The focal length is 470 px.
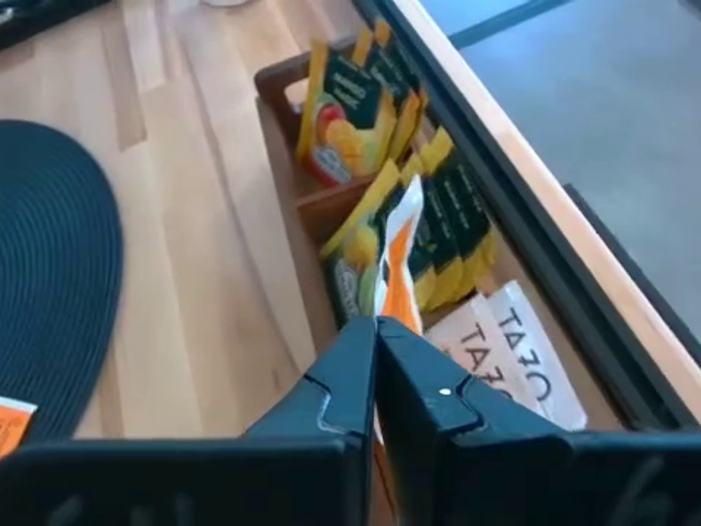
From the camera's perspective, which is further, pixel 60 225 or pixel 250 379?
pixel 60 225

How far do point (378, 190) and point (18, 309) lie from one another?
24.9 cm

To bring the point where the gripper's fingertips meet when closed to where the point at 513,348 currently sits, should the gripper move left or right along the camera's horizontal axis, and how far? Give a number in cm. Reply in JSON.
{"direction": "right", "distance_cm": 5.1}

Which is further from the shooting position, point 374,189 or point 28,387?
point 28,387

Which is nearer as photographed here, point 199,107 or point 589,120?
point 199,107

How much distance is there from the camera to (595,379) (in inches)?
8.43

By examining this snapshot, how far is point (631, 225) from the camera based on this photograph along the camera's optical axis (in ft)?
3.641

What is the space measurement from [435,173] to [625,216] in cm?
110.5

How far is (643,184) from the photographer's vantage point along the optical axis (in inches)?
45.29

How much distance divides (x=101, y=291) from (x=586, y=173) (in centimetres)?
119.4

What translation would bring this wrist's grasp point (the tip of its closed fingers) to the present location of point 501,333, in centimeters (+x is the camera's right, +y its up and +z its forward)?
(4.8, -0.8, 6.5)

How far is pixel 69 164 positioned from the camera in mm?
349

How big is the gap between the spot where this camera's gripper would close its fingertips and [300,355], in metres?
0.147

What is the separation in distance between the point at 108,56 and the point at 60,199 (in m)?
0.151

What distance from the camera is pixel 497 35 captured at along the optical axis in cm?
146.5

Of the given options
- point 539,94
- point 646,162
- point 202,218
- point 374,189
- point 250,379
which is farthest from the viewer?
point 539,94

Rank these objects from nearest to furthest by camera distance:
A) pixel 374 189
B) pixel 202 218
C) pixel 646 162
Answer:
pixel 374 189, pixel 202 218, pixel 646 162

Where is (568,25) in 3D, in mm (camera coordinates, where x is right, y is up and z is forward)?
(655, 713, 1427)

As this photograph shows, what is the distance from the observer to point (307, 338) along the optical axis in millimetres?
252

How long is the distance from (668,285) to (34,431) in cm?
115.9

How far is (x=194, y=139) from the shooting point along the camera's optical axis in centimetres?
33.6

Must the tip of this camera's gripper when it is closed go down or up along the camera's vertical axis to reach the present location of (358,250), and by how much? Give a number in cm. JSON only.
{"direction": "up", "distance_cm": 2.3}

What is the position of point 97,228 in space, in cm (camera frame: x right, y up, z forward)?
(-17.2, 2.3, 31.5)

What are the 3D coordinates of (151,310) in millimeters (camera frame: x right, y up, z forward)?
(-119, -28, 280)

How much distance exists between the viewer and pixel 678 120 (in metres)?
1.209

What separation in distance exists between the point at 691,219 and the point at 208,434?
1.213 meters

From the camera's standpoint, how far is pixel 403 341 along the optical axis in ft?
0.298
